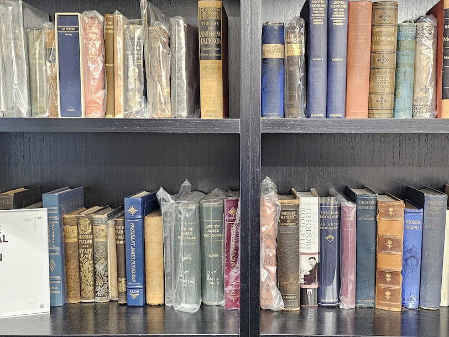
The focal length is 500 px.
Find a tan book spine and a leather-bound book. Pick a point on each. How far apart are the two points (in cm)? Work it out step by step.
Tan book spine: pixel (213, 59), depth ≈ 96.1 cm
Leather-bound book: pixel (358, 59), depth ≈ 95.6 cm
Gap across the image ≈ 27.6 cm
Depth gap = 96.1 - 95.6 = 0.5 cm
Distance = sqrt(gap across the image^2 + depth gap^2) = sqrt(27.6^2 + 0.5^2) = 27.6 cm
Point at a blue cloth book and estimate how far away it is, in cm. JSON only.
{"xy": [431, 244], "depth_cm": 103.8}
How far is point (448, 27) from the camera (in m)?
0.95
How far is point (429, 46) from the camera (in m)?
0.97
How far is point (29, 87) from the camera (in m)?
1.00
